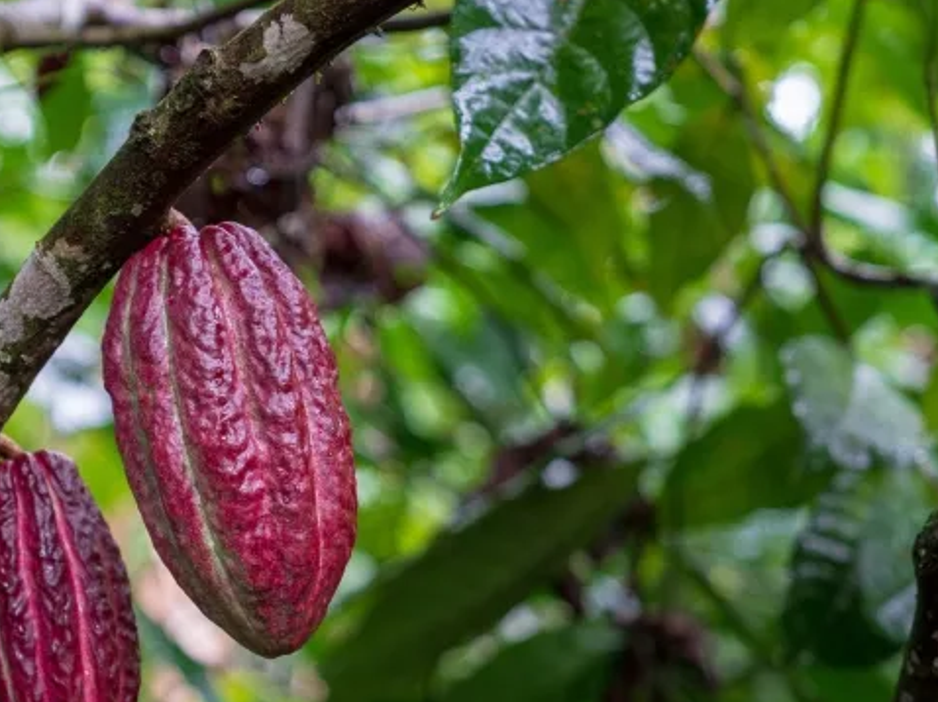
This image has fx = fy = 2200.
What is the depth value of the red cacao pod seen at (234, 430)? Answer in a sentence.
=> The red cacao pod seen at (234, 430) has a depth from the camera of 0.841 m.
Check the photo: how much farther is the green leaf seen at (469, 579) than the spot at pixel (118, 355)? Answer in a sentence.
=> The additional distance from the camera to the green leaf seen at (469, 579), beyond the spot at pixel (118, 355), is 0.520 m.
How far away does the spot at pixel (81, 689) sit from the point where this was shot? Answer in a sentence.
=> The range from the camera to the spot at pixel (81, 689) is 0.889 m.
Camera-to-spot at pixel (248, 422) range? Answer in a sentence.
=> The distance from the camera to the spot at pixel (248, 422) is 0.843 m.
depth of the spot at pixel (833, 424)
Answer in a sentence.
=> Seen from the camera, the spot at pixel (833, 424) lies at a depth of 1.194 m.
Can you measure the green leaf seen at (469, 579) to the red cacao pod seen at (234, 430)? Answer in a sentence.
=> The direct distance between the green leaf seen at (469, 579) and the red cacao pod seen at (234, 430) works out to 0.562 m.
